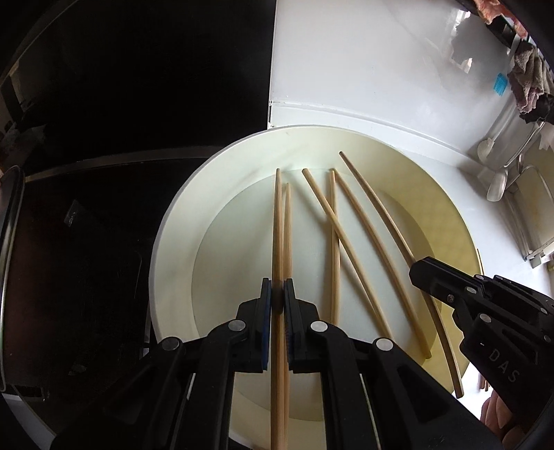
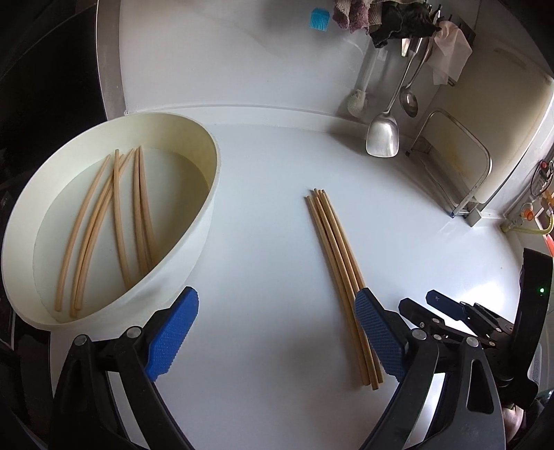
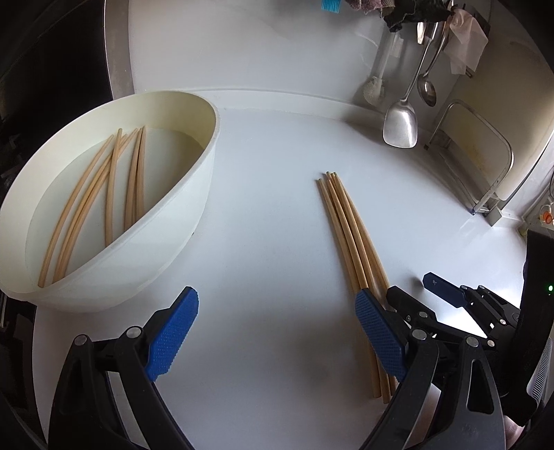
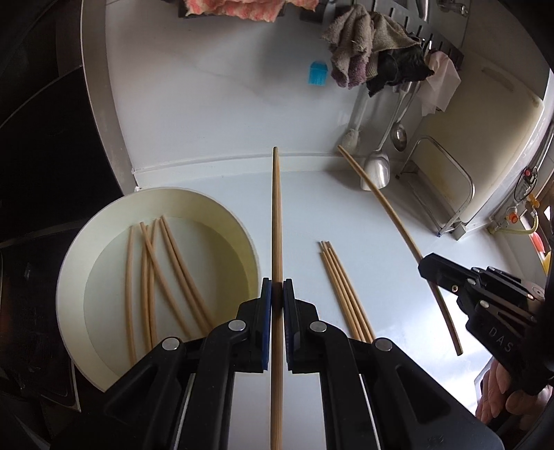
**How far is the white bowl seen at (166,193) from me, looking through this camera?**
11.2 in.

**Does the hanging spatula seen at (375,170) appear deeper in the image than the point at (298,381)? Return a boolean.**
True

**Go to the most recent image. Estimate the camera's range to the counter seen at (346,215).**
16.1 in.

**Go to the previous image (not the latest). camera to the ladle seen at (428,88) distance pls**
10.2 in.

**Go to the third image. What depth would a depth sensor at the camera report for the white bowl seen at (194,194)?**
5.2 in.

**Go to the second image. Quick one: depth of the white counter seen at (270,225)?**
9.7 in.

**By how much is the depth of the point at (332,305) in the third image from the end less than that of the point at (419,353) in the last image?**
1.9 in.

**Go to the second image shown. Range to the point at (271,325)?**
7.0 in.

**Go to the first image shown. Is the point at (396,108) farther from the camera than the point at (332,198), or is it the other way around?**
The point at (396,108).

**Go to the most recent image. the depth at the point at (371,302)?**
11.9 in.

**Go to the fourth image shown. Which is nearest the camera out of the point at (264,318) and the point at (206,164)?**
The point at (264,318).

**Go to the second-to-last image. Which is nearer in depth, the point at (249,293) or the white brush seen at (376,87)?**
The point at (249,293).

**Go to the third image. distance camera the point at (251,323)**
5.8 in.

